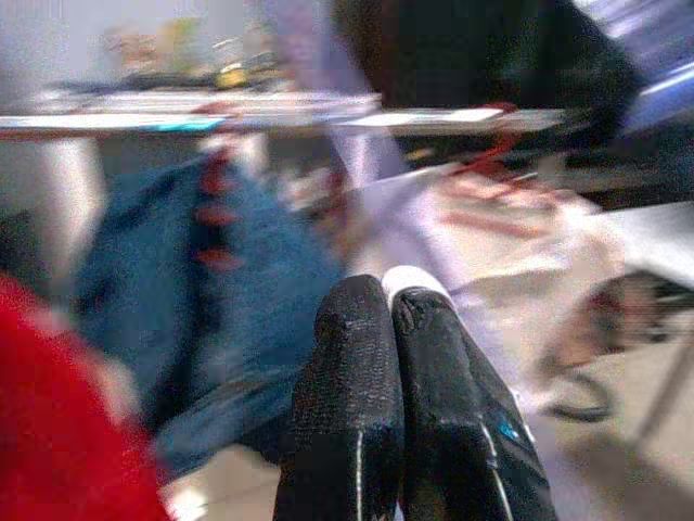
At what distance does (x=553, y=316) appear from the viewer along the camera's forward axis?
24.04 inches

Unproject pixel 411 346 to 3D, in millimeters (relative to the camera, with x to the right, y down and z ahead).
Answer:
(10, 14, 70)

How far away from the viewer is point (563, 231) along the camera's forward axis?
0.556 m

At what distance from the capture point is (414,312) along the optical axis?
0.254 ft

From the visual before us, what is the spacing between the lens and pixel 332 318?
0.072m

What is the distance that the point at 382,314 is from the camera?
0.249ft

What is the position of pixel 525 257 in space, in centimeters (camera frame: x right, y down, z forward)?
(22.7, -0.4, 57.6)

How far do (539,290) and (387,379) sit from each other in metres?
0.582

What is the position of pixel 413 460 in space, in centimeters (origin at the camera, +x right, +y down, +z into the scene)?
(0.8, 2.7, 6.0)

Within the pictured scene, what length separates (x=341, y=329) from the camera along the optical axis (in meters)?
0.070

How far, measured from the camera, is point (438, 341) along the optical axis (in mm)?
69

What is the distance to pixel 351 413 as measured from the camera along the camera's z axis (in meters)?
0.057

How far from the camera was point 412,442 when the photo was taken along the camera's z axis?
60mm
